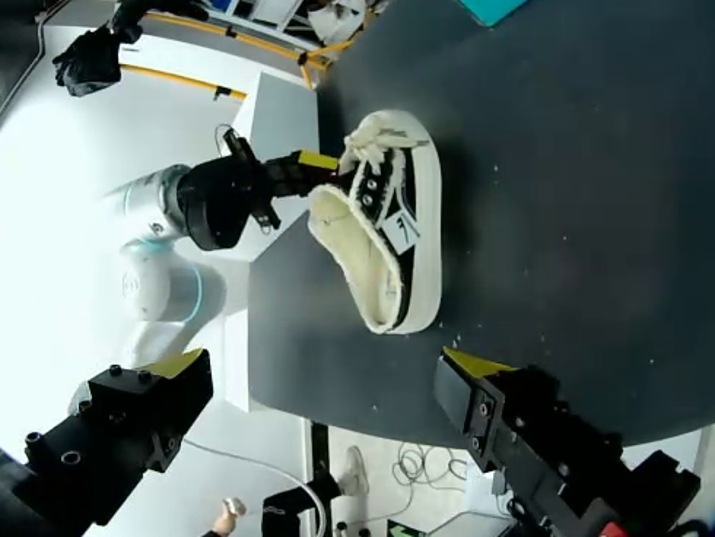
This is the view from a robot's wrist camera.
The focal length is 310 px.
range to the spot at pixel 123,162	129.8 centimetres
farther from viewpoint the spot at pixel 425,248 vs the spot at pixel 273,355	the spot at pixel 273,355
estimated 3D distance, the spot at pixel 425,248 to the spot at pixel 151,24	261.3 centimetres
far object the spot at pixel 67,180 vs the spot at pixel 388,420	the spot at pixel 67,180
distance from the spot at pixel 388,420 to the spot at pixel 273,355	35.4 centimetres
